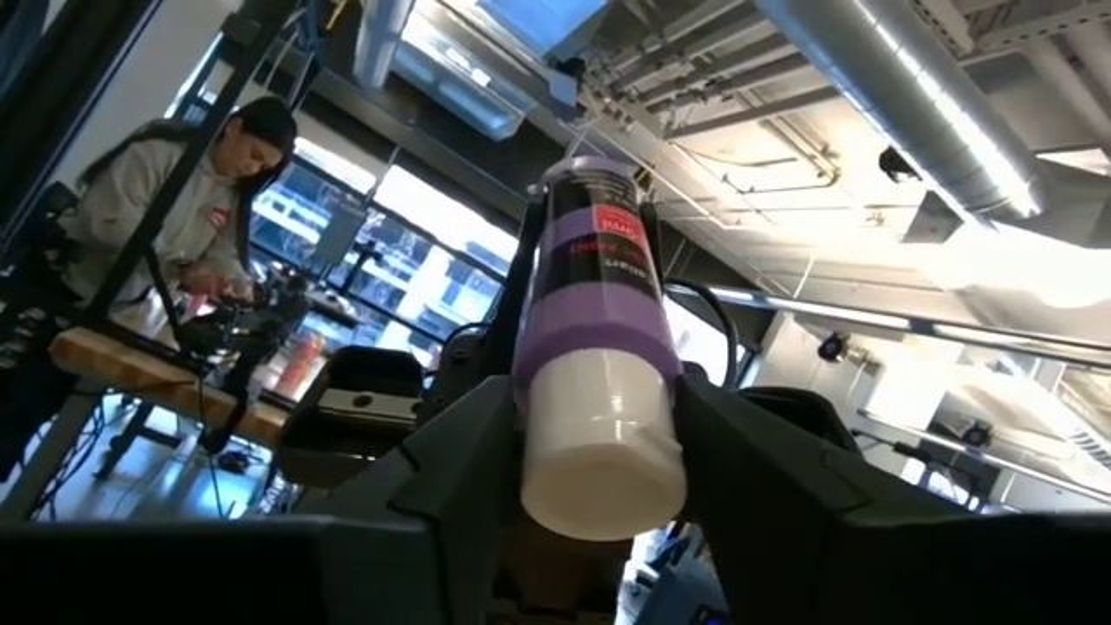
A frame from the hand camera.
From the lens, the white cap is about nine centimetres away.
